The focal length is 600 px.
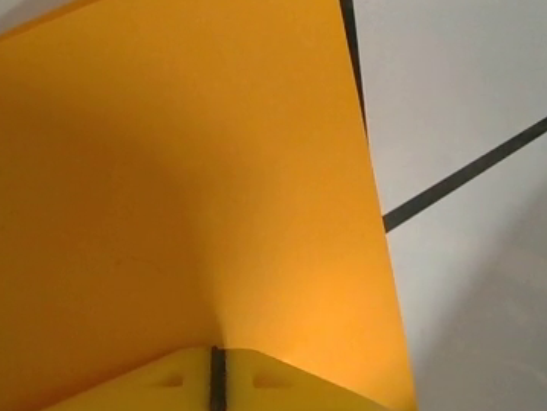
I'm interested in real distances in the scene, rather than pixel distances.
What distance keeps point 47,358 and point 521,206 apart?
0.124 m

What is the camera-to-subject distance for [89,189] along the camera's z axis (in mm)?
74

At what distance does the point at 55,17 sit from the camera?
6.5 cm

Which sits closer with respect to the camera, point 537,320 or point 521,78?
point 521,78

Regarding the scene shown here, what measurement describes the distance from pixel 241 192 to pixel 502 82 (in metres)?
0.080

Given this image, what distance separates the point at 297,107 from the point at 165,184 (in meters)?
0.025

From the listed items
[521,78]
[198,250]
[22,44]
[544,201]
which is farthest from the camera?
[544,201]

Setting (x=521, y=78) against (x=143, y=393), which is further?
(x=521, y=78)

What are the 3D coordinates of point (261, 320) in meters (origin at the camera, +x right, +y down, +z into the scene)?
(-0.002, 0.018, 0.098)

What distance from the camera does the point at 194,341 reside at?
9.0 cm

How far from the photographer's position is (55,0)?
0.222 ft

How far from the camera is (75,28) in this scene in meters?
0.067

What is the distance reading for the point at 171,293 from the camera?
85 mm

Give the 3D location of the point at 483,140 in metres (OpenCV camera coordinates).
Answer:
(0.047, -0.015, 0.140)

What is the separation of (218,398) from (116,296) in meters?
0.019

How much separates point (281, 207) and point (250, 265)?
0.010m

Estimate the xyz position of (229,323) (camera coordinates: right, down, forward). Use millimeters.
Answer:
(-7, 18, 94)

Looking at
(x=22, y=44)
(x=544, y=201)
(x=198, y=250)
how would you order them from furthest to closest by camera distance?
(x=544, y=201) → (x=198, y=250) → (x=22, y=44)

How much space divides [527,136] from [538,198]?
0.019 meters

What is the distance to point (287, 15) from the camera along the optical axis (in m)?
0.086

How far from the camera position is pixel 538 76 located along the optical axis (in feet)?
0.495

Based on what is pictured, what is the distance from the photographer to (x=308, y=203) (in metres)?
0.099

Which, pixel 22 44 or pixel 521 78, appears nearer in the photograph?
pixel 22 44
